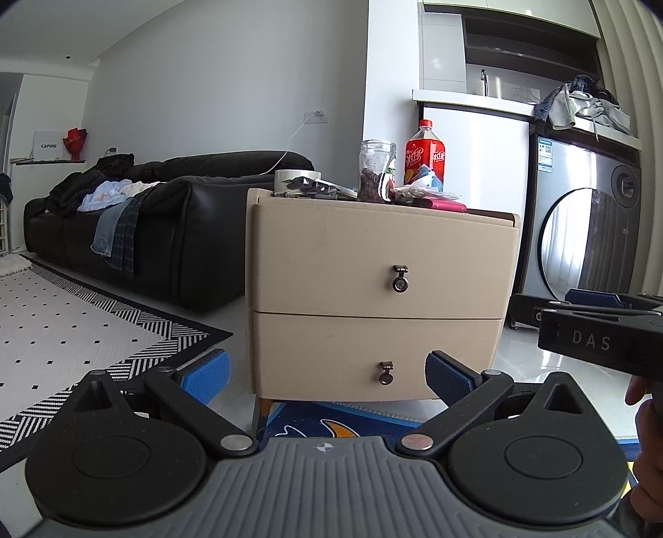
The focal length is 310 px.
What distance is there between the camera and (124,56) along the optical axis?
91.55 inches

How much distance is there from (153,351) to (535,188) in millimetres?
1461

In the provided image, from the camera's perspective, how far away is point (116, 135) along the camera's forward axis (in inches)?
100.87

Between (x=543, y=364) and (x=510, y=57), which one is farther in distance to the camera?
(x=510, y=57)

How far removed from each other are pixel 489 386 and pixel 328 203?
1.201 ft

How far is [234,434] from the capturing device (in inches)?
2.49

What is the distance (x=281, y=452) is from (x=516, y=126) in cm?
137.4

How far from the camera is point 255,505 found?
0.041 metres

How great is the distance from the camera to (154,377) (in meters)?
0.087

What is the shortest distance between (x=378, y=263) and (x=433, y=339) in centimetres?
15.6

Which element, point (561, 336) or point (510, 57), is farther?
point (510, 57)

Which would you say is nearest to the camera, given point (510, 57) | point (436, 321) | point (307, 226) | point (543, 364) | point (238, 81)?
point (307, 226)

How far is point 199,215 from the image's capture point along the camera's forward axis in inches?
37.71

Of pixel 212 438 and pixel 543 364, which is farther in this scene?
pixel 543 364

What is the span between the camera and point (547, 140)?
90.6 centimetres

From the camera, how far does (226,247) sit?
3.550 ft

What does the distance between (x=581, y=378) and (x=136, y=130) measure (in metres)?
3.721

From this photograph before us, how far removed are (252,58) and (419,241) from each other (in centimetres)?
226.2

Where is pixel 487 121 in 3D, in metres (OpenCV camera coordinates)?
(0.655, -0.639, 1.021)

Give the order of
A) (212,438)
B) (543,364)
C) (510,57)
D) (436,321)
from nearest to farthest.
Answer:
(212,438), (436,321), (543,364), (510,57)

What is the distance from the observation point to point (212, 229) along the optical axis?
100.4 cm

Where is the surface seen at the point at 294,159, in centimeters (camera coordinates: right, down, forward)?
(-18.8, -68.3, 170.1)

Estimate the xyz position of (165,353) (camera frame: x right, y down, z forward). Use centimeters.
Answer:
(-47.4, 22.1, 80.0)
